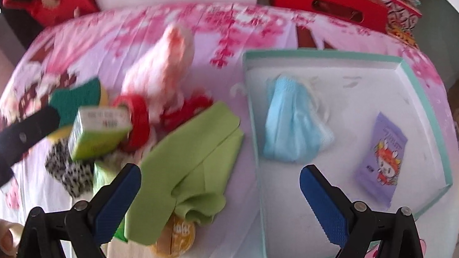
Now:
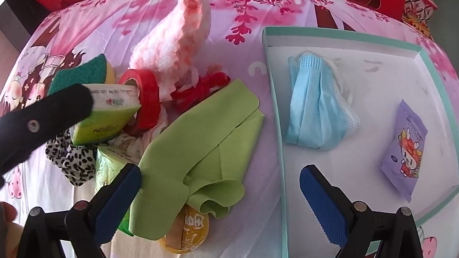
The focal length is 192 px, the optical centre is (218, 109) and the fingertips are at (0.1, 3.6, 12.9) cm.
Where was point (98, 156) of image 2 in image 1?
[95, 171]
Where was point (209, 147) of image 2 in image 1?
[194, 163]
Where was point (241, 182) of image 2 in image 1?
[222, 194]
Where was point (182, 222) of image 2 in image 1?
[170, 229]
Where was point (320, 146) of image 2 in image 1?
[295, 160]
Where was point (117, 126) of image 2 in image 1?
[112, 144]
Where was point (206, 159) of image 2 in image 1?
[191, 174]
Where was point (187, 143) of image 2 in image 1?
[174, 159]
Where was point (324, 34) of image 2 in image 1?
[302, 54]
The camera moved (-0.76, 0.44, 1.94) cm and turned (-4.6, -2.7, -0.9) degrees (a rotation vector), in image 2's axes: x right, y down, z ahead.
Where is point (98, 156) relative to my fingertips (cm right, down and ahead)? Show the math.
In image 1: (95, 171)
Lens distortion: too large to triangulate
Depth: about 12.8 cm
Right of the camera: about -9.6 cm
Down from the camera: about 3.7 cm
Offset = (right, down, depth) - fingertips = (-9.6, 3.7, 12.8) - (0.1, 3.6, 12.9) = (-9.7, 0.1, -0.1) cm
If I closed now, would that point be between the fingertips? no
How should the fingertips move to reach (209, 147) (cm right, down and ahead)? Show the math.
In image 1: (194, 163)
Lens distortion: small
Without the rotation = (194, 163) rotated by (4.6, 2.7, 0.9) degrees = (203, 146)
Parallax in x = 203 - 209 = -6 px, too small to triangulate
Depth: about 15.8 cm
Right of the camera = (x - centre x) * depth / focal length = (209 - 218) * 15.8 / 192 = -0.7 cm
Down from the camera = (y - centre y) * depth / focal length = (147 - 109) * 15.8 / 192 = 3.1 cm
Offset = (right, down, depth) - fingertips = (-0.7, 3.1, 15.8) - (0.1, 3.6, 12.9) = (-0.8, -0.5, 2.9) cm
If I closed now, would that point be between the fingertips? no
